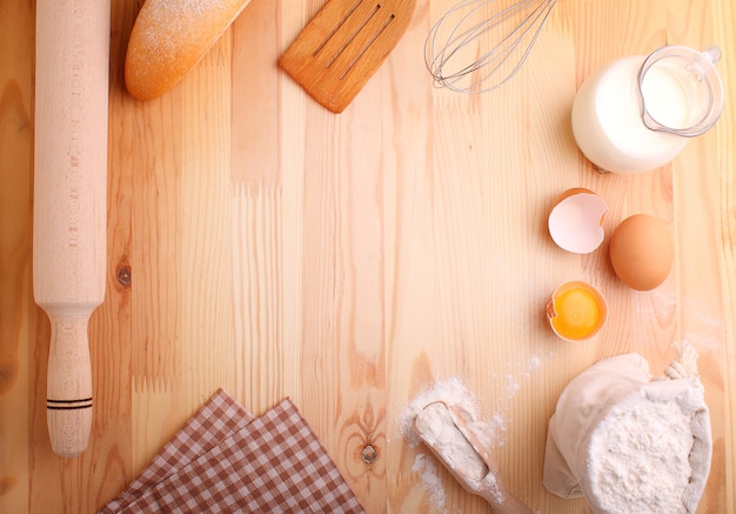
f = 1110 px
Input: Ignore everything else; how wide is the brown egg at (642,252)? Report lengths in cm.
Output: It measures about 4.8 cm.
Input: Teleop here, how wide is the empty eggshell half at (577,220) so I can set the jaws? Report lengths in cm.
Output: Close to 4.1 cm.
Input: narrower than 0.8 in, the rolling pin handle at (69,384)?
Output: nope
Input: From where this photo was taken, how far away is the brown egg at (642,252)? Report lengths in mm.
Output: 813 mm from the camera.
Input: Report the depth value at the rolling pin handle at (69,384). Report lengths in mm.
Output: Estimated at 785 mm.
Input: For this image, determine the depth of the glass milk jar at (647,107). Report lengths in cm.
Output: It's about 82.0 cm away.
